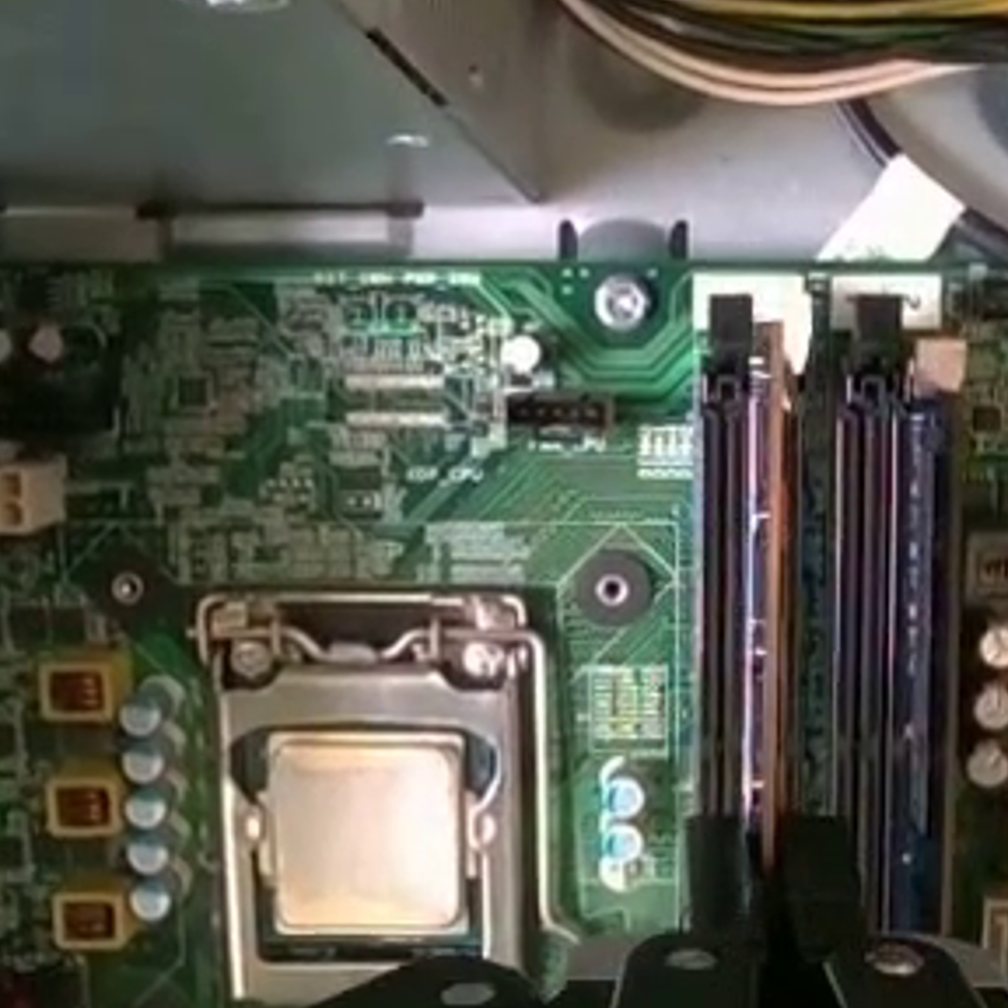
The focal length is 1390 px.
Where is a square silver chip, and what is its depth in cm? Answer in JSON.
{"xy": [365, 855], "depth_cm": 21.4}
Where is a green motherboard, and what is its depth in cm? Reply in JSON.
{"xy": [155, 652], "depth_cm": 21.4}
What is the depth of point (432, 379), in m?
0.210
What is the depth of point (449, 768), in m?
0.213
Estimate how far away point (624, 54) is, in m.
0.195
